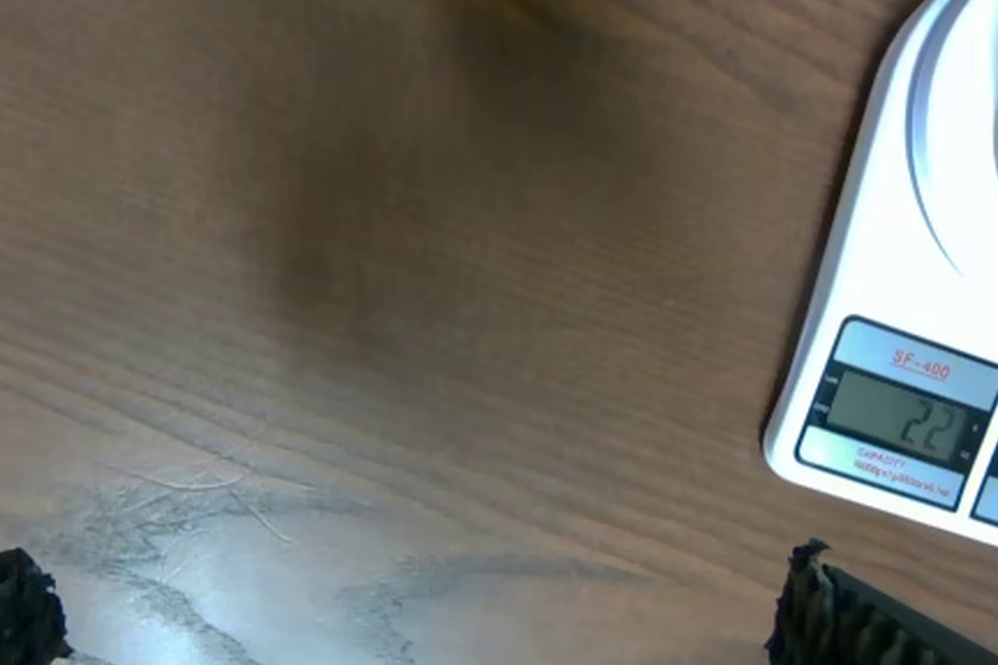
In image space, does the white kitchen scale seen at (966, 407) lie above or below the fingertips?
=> above
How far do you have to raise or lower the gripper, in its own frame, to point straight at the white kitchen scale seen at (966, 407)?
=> down: 6.6cm
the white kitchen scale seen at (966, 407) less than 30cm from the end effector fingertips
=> yes
